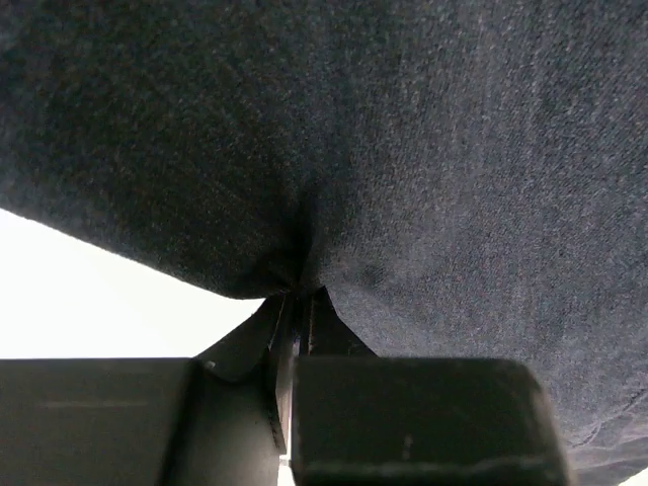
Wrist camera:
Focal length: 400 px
Compared with pixel <232, 72>, is pixel <599, 318> closer to the camera? Write 1 for yes and 0 for no.
0
Is the distance from the camera to pixel <259, 24> smaller than the distance from the camera to pixel <440, 349>? Write 1 for yes and 0 for no.
1
Which of pixel <239, 305> and pixel <187, 350> is the camera farther from?
pixel <187, 350>
How far is pixel <440, 349> away from pixel <223, 126>? Use metres.
0.134 meters
What's the depth to pixel <223, 126>? Use metres.
0.092 meters
I'm wondering how far pixel <187, 350> is from pixel <259, 24>. Use metres.
0.159 meters
